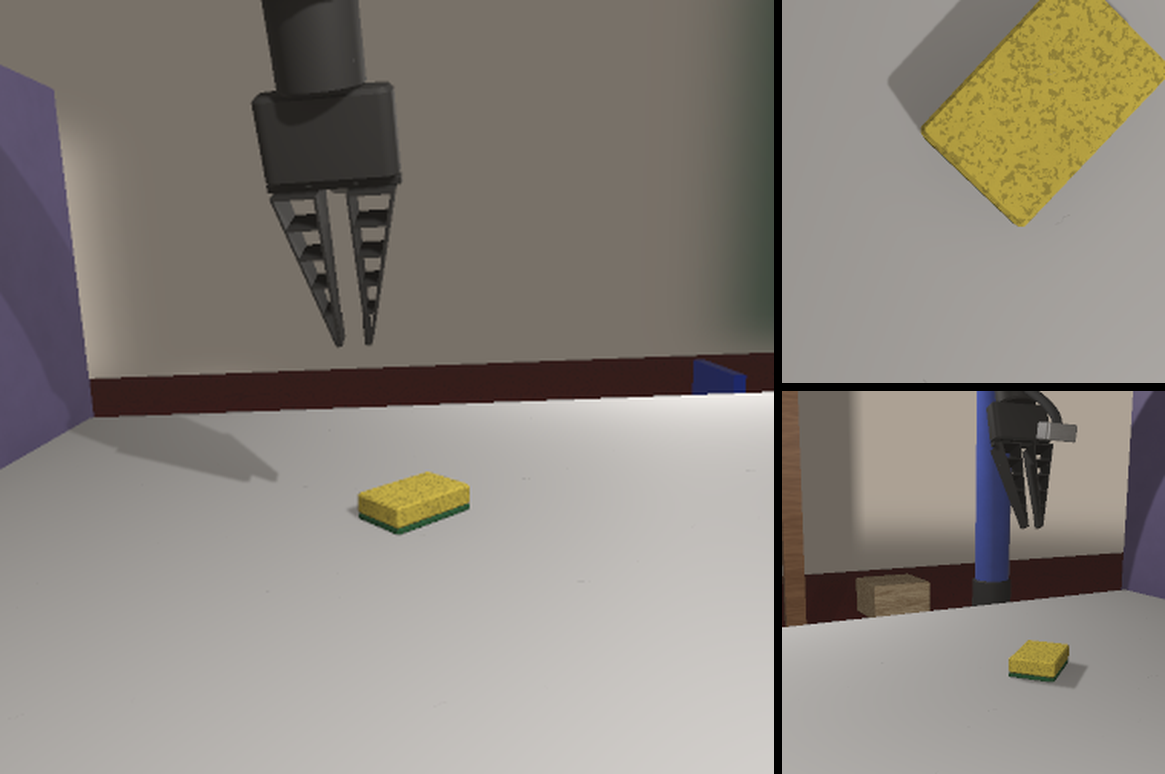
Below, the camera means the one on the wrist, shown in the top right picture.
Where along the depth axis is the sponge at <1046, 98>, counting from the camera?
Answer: 10.9 inches
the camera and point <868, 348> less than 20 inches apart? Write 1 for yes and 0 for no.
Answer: 1
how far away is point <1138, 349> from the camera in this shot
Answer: 12.0 inches
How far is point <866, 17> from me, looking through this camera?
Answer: 11.9 inches
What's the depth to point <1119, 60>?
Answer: 10.9 inches
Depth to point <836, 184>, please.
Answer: 11.9 inches
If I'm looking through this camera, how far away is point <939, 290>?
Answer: 11.9 inches
